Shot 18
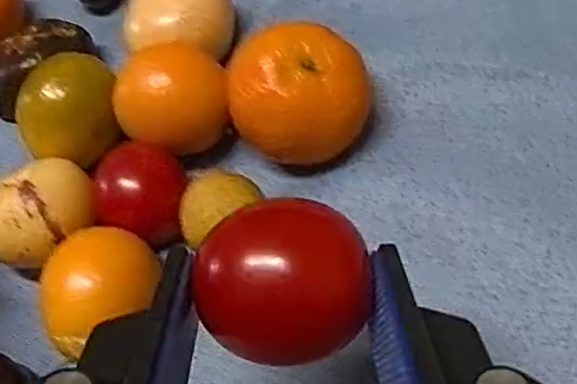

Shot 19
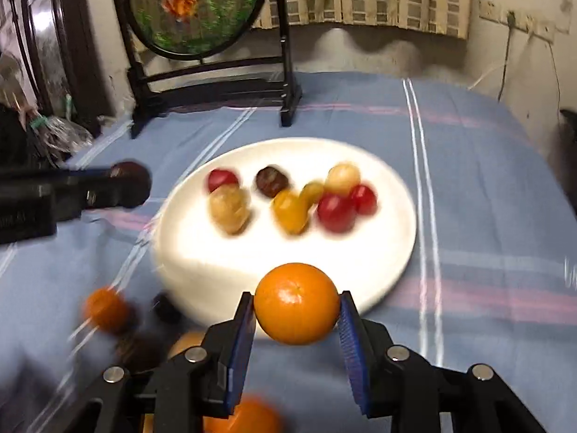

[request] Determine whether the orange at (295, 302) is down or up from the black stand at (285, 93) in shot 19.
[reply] down
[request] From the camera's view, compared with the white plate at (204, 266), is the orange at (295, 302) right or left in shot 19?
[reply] right
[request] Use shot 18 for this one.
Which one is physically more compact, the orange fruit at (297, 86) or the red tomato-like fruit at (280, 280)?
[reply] the red tomato-like fruit
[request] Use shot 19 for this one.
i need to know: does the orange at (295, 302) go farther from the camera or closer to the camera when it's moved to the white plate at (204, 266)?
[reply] farther
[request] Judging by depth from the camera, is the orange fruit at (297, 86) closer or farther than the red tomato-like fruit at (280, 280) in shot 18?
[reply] farther
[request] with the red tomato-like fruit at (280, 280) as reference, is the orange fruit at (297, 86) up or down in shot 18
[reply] up
